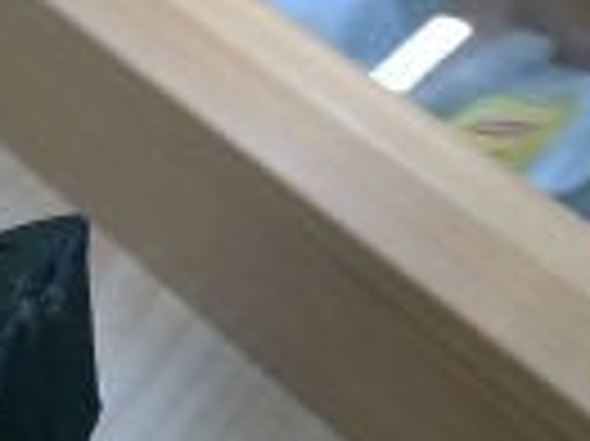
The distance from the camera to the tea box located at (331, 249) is 15 centimetres.
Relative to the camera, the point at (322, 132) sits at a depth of 15 centimetres.
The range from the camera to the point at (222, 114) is 15 centimetres.
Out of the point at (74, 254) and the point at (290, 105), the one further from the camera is the point at (290, 105).
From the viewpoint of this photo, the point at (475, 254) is 14 centimetres away.
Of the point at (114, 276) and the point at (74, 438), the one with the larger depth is the point at (114, 276).
